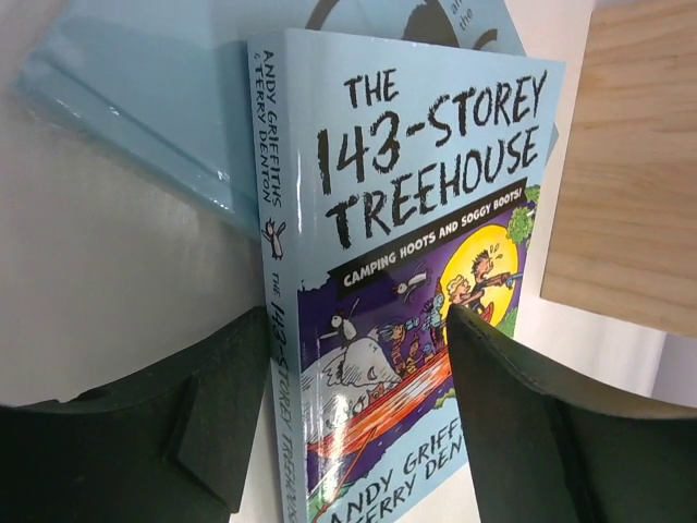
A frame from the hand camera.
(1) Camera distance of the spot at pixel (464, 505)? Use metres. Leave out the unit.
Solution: 0.300
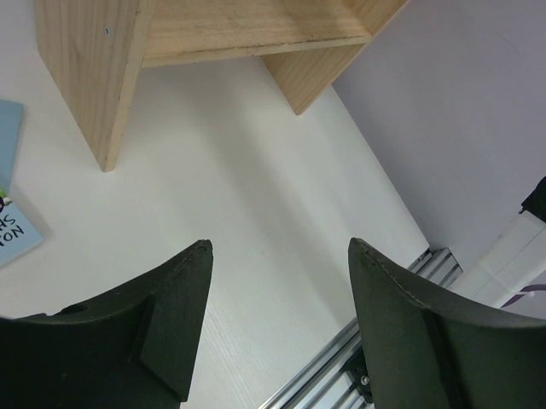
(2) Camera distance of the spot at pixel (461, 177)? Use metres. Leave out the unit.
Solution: 0.691
